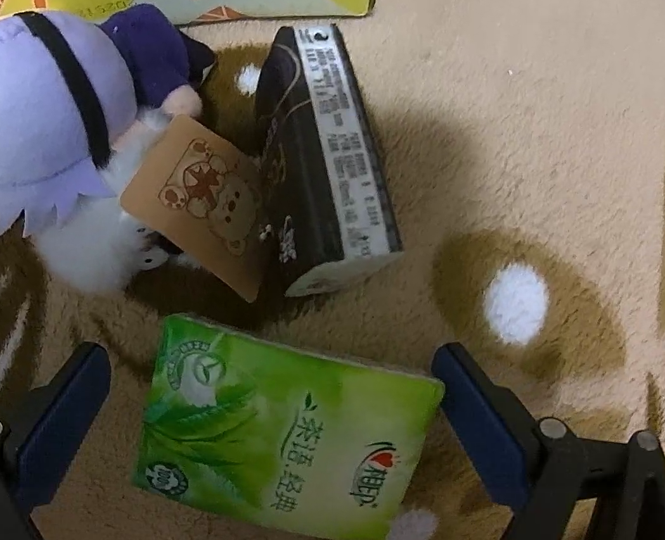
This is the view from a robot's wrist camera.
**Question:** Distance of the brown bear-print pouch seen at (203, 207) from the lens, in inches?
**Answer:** 4.0in

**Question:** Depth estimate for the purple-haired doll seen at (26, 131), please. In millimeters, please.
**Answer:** 69mm

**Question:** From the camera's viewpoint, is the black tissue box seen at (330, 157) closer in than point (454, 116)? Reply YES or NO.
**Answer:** YES

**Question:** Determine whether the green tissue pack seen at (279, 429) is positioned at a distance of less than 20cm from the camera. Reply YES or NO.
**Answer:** YES

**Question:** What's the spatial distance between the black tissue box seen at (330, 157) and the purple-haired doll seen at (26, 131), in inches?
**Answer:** 3.0in

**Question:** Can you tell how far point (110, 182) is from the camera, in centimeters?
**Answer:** 8.9cm

